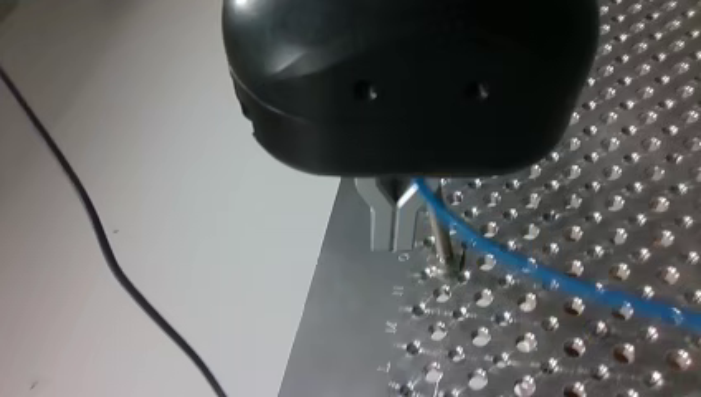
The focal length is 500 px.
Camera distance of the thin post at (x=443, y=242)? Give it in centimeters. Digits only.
24.2
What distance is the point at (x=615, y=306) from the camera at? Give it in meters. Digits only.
0.228
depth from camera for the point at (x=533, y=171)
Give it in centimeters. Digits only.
27.9
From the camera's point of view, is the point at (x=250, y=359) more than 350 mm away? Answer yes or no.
no
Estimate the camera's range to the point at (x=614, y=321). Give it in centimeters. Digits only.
22.4
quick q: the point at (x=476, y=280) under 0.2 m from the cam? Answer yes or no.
no
